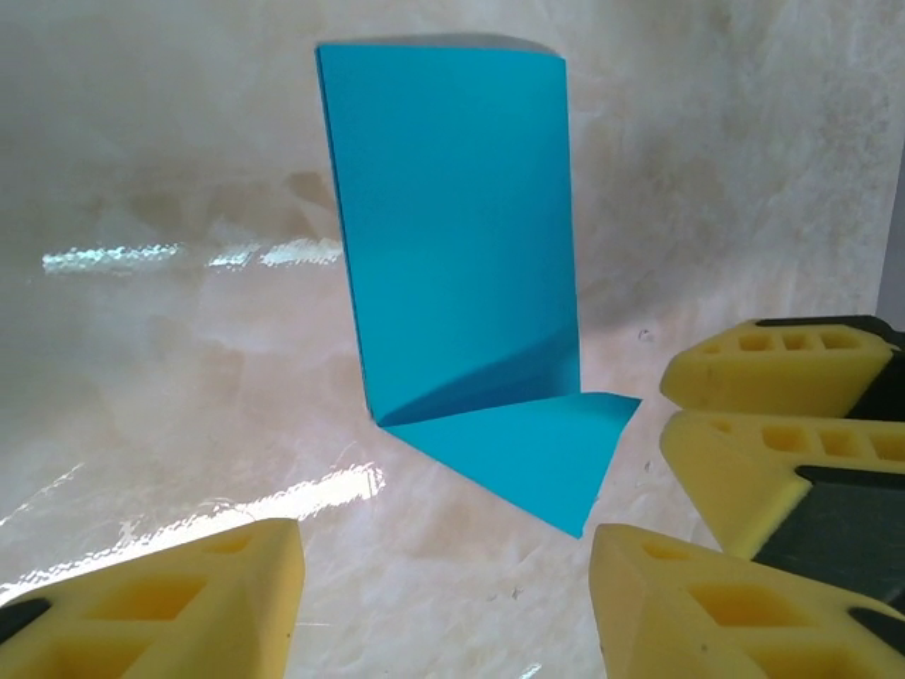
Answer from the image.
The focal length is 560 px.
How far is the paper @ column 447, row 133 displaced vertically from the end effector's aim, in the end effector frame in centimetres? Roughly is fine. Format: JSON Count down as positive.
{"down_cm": -6}
